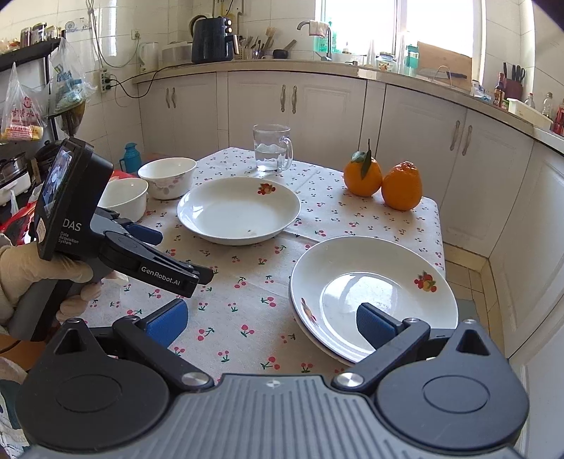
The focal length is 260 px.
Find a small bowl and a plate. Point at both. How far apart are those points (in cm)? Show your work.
Small bowl: pixel (169, 187), depth ≈ 41.8 cm
Plate: pixel (230, 211), depth ≈ 42.5 cm
Difference across the image ≈ 11.5 cm
Depth difference = 42.5 - 41.8 = 0.7 cm
Straight-line distance = √(difference across the image² + depth difference²) = √(11.5² + 0.7²) = 11.5 cm
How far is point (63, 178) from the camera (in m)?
0.132
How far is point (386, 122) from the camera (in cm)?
101.6
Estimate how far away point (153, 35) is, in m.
1.391
